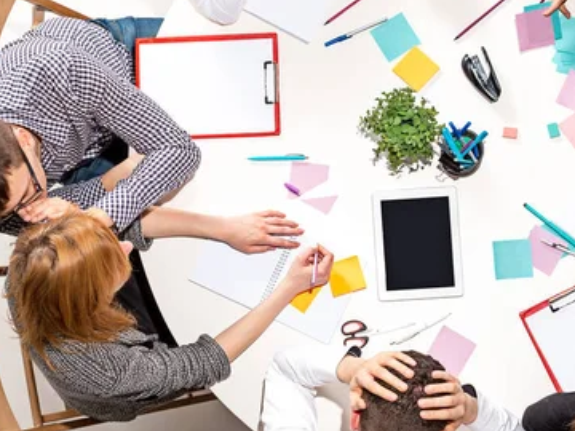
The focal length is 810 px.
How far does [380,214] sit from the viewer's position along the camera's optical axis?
1.76 m

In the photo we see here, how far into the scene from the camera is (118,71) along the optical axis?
189 centimetres

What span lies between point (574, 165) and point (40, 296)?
1.17 metres

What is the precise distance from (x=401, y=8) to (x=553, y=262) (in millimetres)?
673

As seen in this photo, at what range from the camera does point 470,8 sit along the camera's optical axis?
6.02ft

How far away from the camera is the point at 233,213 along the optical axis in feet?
5.94

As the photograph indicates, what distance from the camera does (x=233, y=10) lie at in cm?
185

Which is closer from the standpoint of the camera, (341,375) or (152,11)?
(341,375)

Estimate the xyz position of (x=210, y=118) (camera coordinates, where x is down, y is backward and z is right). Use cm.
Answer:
(-22, -184, -17)

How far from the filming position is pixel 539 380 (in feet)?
5.62

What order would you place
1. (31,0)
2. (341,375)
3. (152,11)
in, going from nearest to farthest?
(341,375) < (31,0) < (152,11)

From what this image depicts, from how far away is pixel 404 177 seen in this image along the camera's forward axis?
1.79 meters

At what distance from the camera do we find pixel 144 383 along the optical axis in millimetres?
1715

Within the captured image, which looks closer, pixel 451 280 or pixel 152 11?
pixel 451 280

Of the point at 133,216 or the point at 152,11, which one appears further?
the point at 152,11

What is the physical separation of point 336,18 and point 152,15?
3.30 feet

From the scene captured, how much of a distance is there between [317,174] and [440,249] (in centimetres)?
32

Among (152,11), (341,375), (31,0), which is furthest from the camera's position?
(152,11)

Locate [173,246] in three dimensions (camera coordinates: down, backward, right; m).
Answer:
(0.07, -1.81, -0.25)

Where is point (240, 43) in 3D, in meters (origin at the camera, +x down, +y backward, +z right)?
(-0.39, -1.86, -0.11)

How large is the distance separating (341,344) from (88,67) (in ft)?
2.62

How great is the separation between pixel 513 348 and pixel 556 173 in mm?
405

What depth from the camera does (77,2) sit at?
2706 mm
